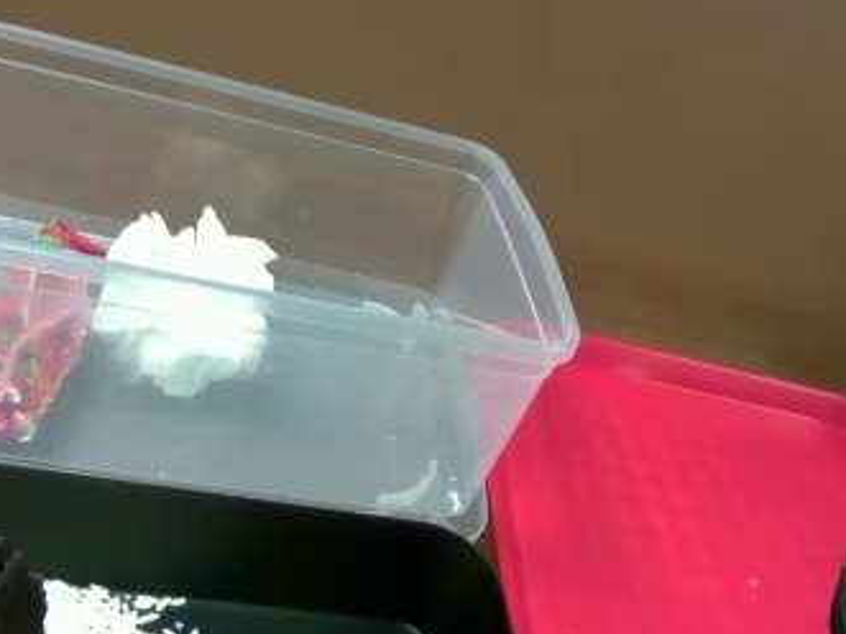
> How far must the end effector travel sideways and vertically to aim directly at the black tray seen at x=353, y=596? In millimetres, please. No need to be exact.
29mm left, 150mm down
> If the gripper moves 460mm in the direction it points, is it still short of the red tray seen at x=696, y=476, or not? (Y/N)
N
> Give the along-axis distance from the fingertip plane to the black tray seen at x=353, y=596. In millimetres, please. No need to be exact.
140mm
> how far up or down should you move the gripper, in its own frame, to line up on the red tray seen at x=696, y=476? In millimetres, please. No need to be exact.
196mm down
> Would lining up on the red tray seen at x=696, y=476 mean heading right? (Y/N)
Y
